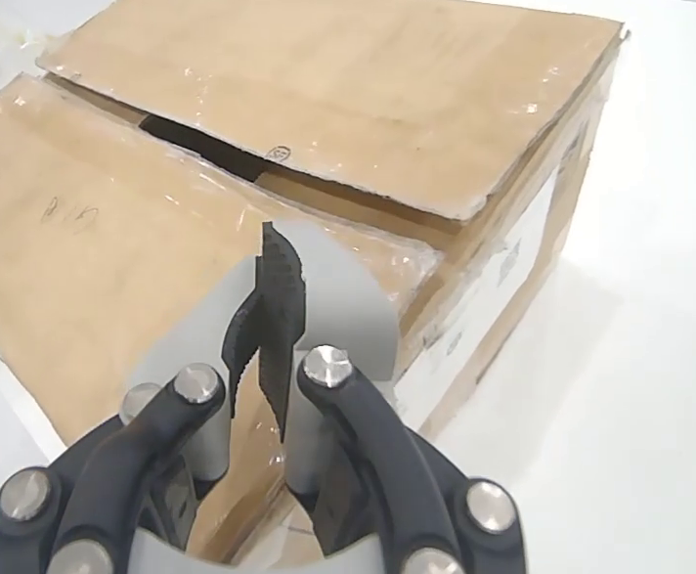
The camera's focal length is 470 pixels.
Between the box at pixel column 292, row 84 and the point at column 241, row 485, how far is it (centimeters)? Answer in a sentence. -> Going straight from the point at column 241, row 485 to the box at pixel column 292, row 84 covers 16.3cm.
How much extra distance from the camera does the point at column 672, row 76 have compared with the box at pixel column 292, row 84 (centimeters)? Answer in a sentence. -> Along the optical axis, the point at column 672, row 76 is offset behind the box at pixel column 292, row 84 by 16.3cm.
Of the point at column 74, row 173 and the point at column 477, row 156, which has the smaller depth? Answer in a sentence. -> Between the point at column 74, row 173 and the point at column 477, row 156, the one more in the foreground is the point at column 477, row 156.
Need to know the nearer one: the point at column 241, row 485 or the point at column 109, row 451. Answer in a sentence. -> Of the point at column 241, row 485 and the point at column 109, row 451, the camera is closer to the point at column 109, row 451.
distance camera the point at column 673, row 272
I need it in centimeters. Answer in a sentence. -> The distance from the camera to the point at column 673, row 272 is 29.9cm.
